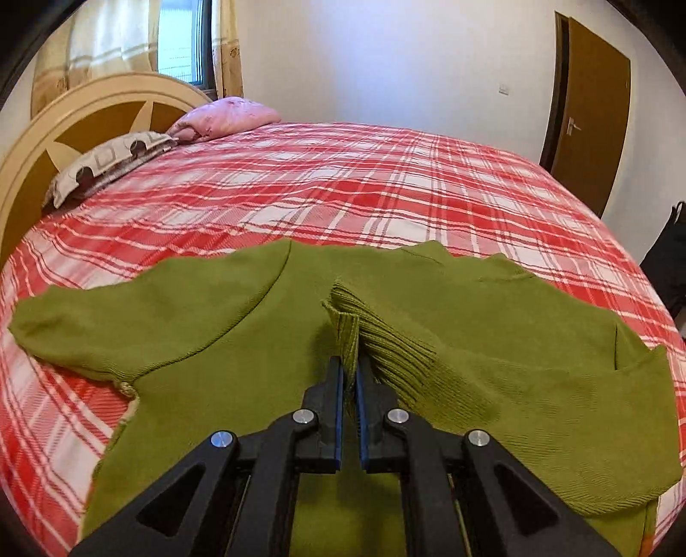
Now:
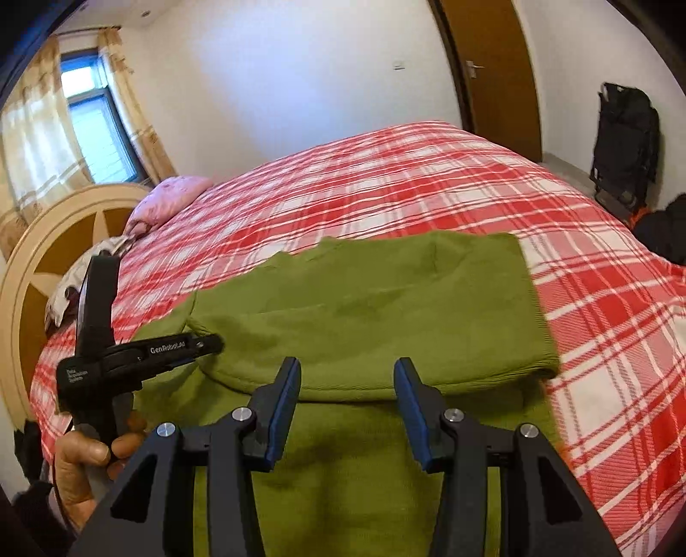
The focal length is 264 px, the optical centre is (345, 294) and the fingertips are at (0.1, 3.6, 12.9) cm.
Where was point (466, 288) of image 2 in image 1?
[653, 396]
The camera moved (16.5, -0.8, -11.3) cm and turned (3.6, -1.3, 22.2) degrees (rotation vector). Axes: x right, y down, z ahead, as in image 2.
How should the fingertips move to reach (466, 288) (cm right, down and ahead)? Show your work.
Same point in image 1: (653, 396)
Lens distortion: too large to triangulate
Depth by eye ≈ 19.8 cm
Right of the camera ≈ 9.8 cm
Down from the camera ≈ -0.5 cm
From the fingertips = (right, down, depth) − fingertips = (9.8, -0.5, 19.8) − (0.1, 3.6, 12.9) = (9.7, -4.1, 6.9) cm
Between the fingers? no
